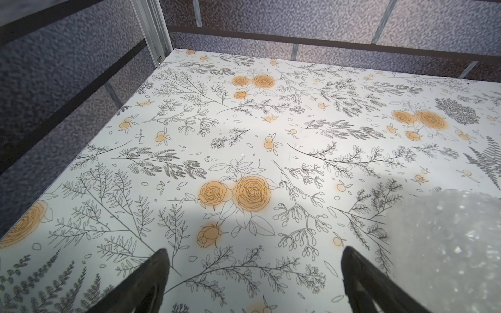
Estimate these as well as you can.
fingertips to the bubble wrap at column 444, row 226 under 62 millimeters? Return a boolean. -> false
